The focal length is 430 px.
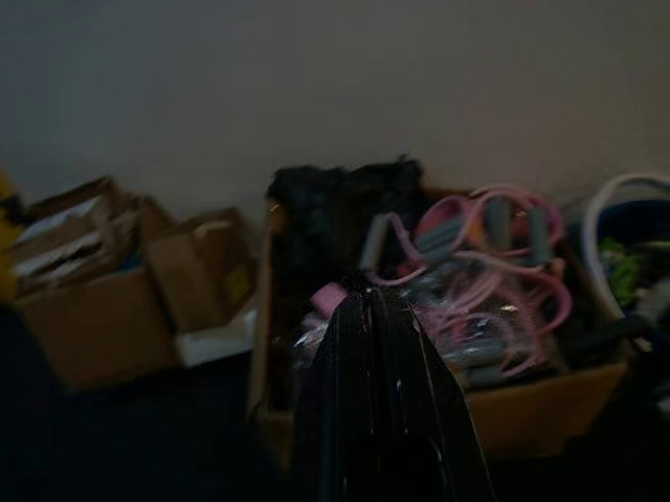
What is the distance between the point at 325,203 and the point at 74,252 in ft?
1.62

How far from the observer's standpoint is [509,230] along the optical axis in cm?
67.1

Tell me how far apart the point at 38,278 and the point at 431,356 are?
3.067 feet

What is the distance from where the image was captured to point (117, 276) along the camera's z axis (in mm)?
812

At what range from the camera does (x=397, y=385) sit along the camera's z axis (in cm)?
6.8

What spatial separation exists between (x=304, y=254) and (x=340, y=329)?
63.2cm

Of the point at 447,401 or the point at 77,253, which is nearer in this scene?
the point at 447,401

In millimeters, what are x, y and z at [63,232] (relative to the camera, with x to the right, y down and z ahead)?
(-522, -33, 803)

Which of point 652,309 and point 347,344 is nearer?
point 347,344

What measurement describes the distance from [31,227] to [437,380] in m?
1.00

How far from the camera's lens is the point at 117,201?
90.5cm

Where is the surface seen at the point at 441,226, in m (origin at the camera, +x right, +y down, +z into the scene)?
(0.159, -0.037, 0.661)

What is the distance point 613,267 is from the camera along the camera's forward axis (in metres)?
0.68

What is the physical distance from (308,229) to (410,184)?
0.676 ft

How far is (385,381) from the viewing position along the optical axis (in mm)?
71

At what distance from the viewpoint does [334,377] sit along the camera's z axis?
7.3 cm

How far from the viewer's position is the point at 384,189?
0.76 meters

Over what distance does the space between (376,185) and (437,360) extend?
2.286 ft

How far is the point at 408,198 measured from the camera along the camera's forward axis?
747mm

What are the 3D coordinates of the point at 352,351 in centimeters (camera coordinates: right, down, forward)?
(0.2, 1.9, 7.8)
